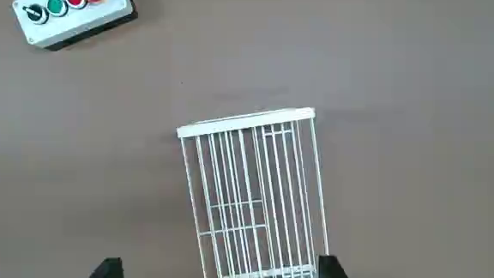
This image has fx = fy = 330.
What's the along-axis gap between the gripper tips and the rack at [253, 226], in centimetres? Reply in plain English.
Along the tool axis, the rack at [253, 226] sits beyond the tool tip by 36.5 centimetres.

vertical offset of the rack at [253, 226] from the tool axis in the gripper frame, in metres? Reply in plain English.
In the gripper's frame, the vertical correction needed to align with the rack at [253, 226] is 0.123 metres down.

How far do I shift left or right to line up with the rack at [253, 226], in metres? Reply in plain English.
Measured left/right from the fingertips, the rack at [253, 226] sits 0.025 metres to the right.

